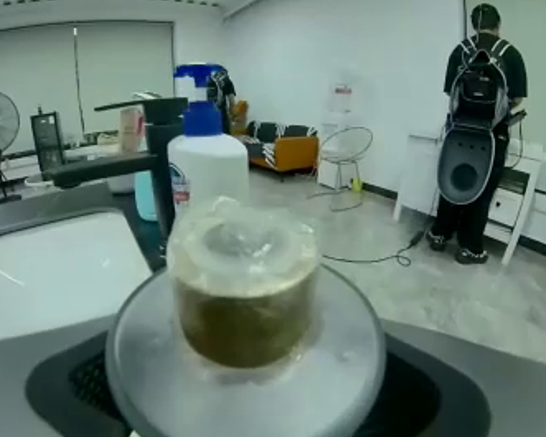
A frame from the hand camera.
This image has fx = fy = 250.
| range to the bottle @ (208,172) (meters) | 0.17 |
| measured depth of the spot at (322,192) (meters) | 2.81 |
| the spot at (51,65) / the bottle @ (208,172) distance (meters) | 5.11 |
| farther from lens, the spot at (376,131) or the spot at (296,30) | spot at (296,30) |
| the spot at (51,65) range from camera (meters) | 2.78 |
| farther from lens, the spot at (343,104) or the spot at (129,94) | spot at (129,94) |
